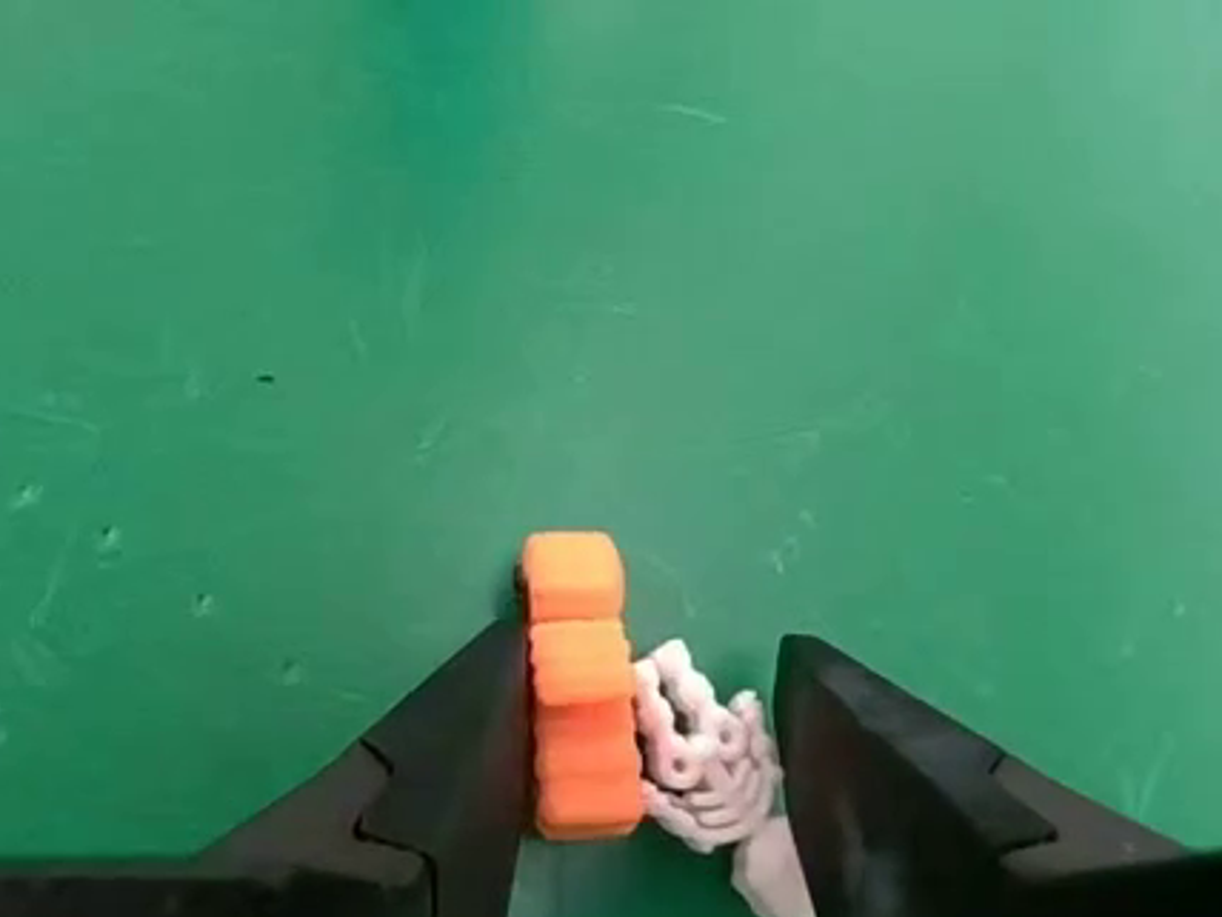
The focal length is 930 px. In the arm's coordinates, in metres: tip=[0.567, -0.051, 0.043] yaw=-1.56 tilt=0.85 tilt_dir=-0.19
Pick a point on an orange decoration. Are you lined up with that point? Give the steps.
Orange decoration: pixel (575, 687)
Going straight down, the gripper lands at: (637, 674)
Error right in the picture ≈ -0.009 m
Error up in the picture ≈ -0.004 m
Picture right, in the arm's axes = (cos(yaw), sin(yaw)) = (cos(-1.56), sin(-1.56)) = (0.011, -1.000)
Picture up, in the arm's axes = (-sin(yaw), cos(yaw)) = (1.000, 0.011)
Move = error right × picture right + error up × picture up = -0.009 × (0.011, -1.000) + (-0.004) × (1.000, 0.011) = (-0.004, 0.009) m
New position = tip + move = (0.567, -0.051) + (-0.004, 0.009) = (0.563, -0.042) m
Distance to move = √((-0.004)² + 0.009²) = 0.010 m
Lined up (within 0.02 m)? 0.010 < 0.02, so yes
